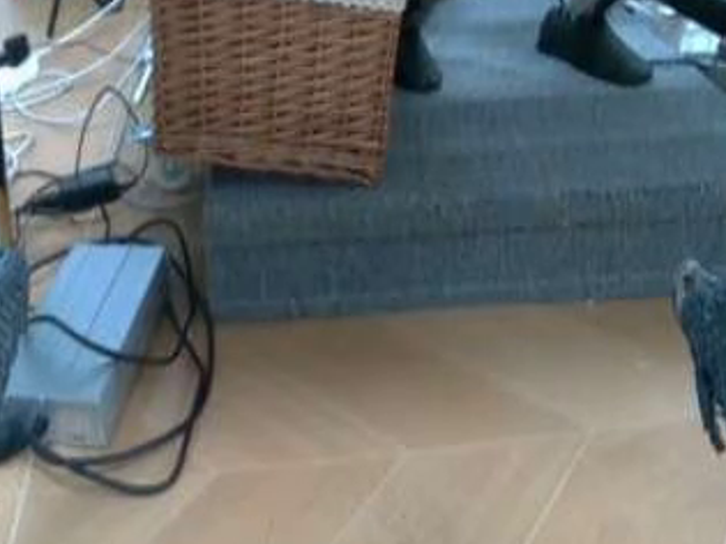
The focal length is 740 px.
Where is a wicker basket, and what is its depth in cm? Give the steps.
Pixel: (273, 77)
Endpoints: (158, 61), (391, 90)
Apparent size = √((391 − 158)² + (90 − 61)²) = 235 px
Physical size ≈ 27.9 cm
Depth = focal length × physical size ÷ apparent size = 740 × 27.9 ÷ 235 = 87.9 cm
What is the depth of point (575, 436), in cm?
76.0
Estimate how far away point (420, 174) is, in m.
0.943
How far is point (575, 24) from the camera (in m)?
1.178
